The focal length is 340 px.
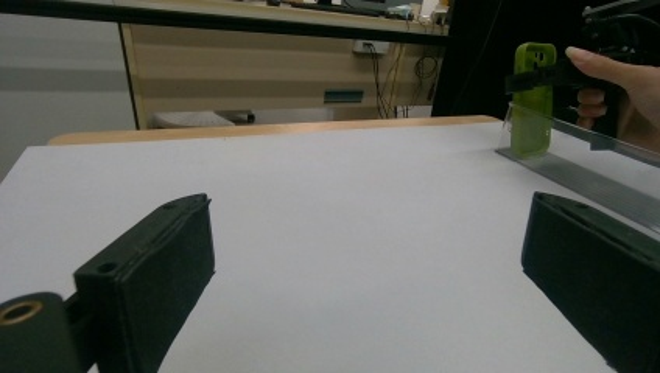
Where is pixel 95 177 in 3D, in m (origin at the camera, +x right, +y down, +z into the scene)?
(-0.222, -0.008, 0.317)

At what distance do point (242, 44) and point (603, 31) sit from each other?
1253mm

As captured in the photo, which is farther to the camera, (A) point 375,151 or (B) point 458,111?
(B) point 458,111

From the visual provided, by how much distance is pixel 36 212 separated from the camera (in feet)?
0.867

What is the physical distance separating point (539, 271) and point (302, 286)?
0.160 m

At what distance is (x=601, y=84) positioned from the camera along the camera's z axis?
38.3cm

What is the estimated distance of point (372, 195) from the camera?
13.55 inches

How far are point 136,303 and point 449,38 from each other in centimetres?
160.1

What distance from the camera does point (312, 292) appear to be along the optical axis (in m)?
0.221

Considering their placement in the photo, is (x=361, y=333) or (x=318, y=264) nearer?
(x=361, y=333)

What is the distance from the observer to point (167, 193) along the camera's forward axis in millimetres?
308

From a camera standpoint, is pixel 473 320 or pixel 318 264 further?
pixel 318 264

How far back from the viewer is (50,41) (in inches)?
42.90

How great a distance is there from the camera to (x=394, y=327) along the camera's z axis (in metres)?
0.203

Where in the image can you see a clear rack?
[584, 167]

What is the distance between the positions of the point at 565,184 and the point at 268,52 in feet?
4.189

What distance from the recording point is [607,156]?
0.370 m

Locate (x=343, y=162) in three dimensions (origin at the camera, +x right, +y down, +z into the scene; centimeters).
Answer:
(1.5, -2.9, 40.8)
